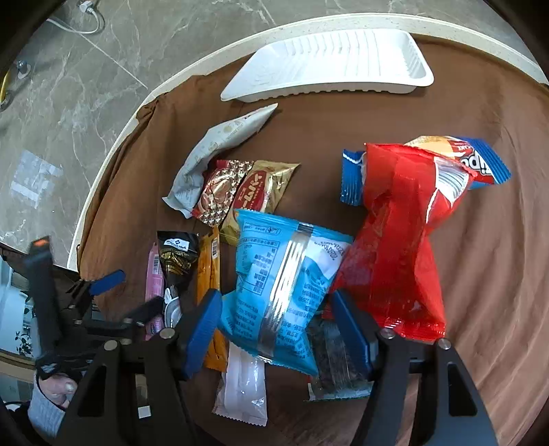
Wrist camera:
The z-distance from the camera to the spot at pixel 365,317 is 3.1 in.
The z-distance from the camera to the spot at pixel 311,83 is 7.1 in.
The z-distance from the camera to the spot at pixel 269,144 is 8.4 in.
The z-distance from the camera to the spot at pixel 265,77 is 10.8 in.
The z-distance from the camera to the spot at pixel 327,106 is 7.8 in.
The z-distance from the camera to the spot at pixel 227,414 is 4.9 in.
